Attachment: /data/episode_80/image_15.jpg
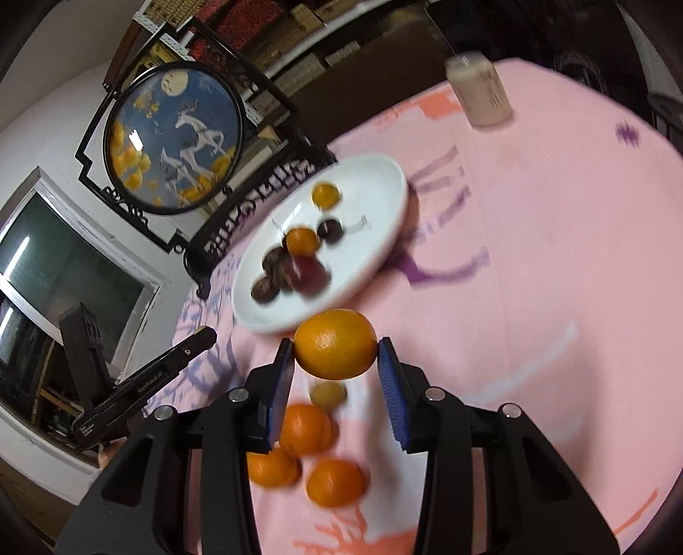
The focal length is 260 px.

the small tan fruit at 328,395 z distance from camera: 17.3 cm
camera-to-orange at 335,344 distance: 11.6 cm
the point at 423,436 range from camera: 6.1 cm
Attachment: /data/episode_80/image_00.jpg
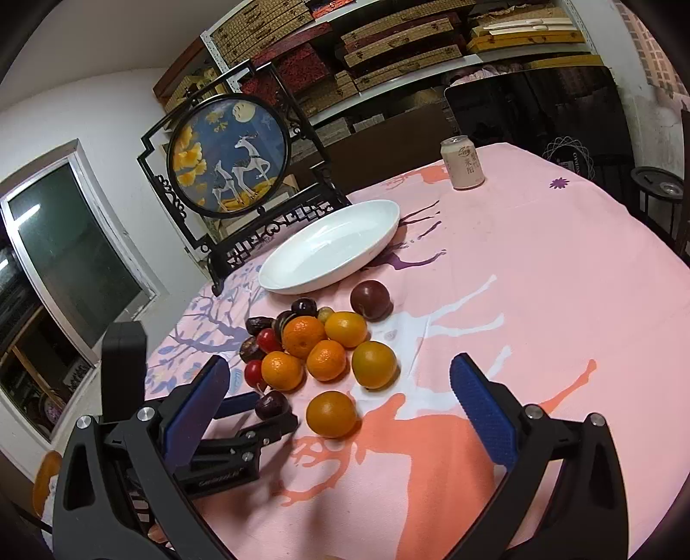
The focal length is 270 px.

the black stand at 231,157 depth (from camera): 53.4 cm
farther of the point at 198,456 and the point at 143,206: the point at 143,206
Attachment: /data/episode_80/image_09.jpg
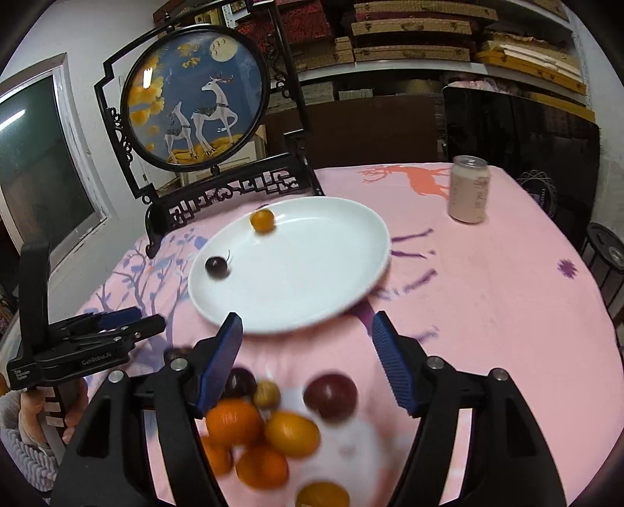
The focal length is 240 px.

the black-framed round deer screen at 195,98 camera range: 34.2 cm
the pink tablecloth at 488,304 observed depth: 19.1 cm
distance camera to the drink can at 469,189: 26.8 cm
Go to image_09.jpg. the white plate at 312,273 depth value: 28.7 cm
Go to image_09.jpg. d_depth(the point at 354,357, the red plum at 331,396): 5.1 cm
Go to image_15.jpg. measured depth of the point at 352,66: 79.2 cm
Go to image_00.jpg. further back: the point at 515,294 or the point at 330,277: the point at 330,277
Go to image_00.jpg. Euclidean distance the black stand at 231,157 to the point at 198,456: 59.9 cm
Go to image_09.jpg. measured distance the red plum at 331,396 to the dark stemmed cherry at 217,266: 22.4 cm
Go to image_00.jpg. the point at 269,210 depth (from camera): 60.8 cm
